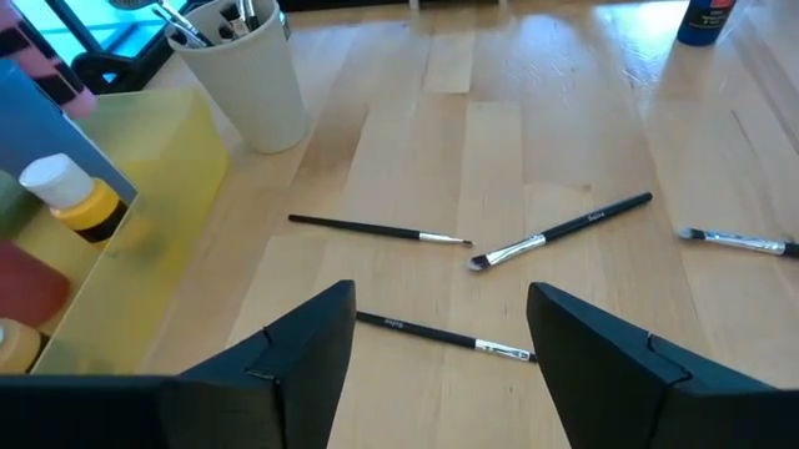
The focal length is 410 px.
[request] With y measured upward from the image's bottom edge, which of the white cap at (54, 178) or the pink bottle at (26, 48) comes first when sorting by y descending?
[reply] the pink bottle
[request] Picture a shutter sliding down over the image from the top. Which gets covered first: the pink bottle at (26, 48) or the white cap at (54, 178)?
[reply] the pink bottle
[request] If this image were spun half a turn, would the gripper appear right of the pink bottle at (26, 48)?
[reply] no
